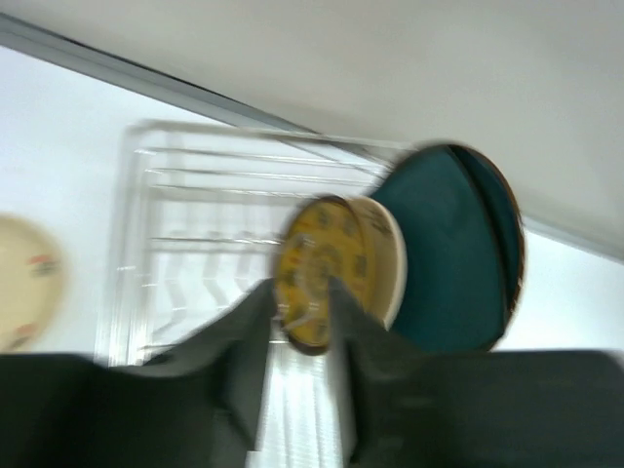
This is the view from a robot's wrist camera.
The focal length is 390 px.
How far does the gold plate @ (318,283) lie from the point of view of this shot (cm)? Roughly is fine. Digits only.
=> 37
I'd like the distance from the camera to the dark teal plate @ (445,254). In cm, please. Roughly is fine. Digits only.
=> 31
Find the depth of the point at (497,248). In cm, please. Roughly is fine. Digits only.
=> 27
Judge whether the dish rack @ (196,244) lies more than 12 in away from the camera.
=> Yes.
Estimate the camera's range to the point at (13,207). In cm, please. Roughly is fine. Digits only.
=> 38
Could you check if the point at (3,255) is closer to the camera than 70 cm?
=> Yes.
